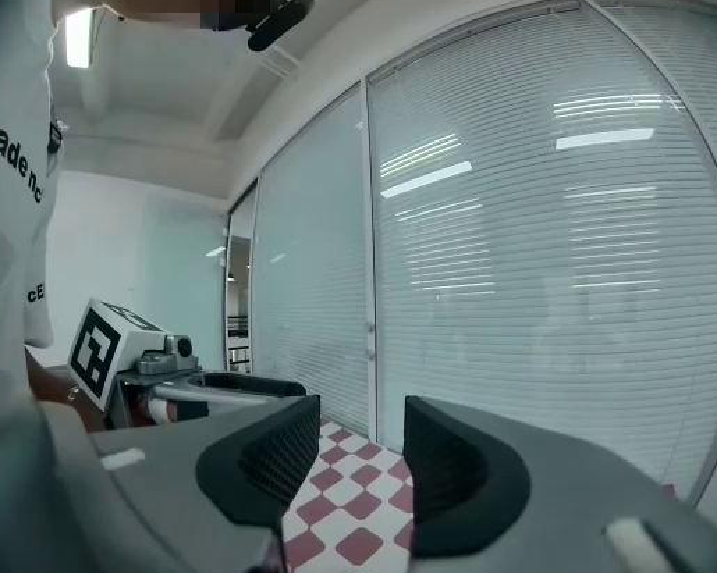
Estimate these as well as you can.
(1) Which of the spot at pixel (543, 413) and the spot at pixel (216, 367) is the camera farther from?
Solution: the spot at pixel (216, 367)
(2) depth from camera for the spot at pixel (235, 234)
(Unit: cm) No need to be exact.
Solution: ~228 cm
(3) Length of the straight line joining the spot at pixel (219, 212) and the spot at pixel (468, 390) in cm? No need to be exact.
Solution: ~279 cm
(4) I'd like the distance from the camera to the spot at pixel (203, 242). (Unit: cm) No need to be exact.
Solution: ~204 cm
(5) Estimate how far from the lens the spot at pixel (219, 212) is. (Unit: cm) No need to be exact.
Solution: ~216 cm
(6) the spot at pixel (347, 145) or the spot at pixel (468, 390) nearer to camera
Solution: the spot at pixel (468, 390)
